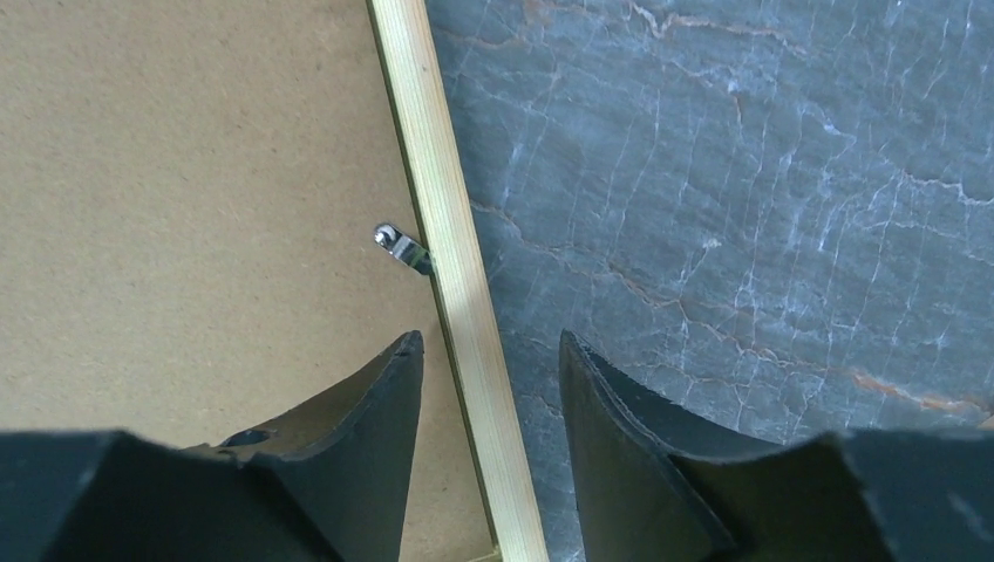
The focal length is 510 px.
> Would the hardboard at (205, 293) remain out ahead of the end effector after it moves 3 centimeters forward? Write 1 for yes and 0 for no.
0
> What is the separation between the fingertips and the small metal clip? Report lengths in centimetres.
4.7 centimeters
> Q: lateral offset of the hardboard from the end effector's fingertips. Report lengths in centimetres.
Left by 9.0 centimeters
